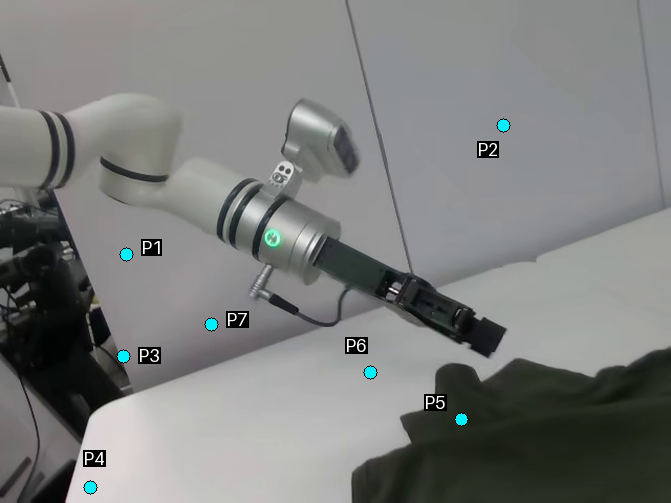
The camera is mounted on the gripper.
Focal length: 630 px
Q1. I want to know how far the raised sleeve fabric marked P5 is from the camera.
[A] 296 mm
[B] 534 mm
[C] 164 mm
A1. [B] 534 mm

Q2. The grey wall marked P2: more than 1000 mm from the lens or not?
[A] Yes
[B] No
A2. [B] No

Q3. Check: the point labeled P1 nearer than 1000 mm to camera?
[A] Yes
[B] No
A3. [A] Yes

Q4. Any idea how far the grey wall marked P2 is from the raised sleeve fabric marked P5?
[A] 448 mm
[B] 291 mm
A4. [A] 448 mm

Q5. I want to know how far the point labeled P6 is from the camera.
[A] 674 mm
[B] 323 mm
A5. [A] 674 mm

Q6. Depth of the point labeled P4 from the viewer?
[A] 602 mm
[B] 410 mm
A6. [A] 602 mm

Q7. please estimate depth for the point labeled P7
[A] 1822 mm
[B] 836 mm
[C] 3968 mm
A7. [B] 836 mm

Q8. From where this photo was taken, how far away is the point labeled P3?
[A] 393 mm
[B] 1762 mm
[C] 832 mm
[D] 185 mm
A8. [C] 832 mm

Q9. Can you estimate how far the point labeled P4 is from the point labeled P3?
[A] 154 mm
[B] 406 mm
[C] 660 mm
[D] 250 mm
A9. [D] 250 mm

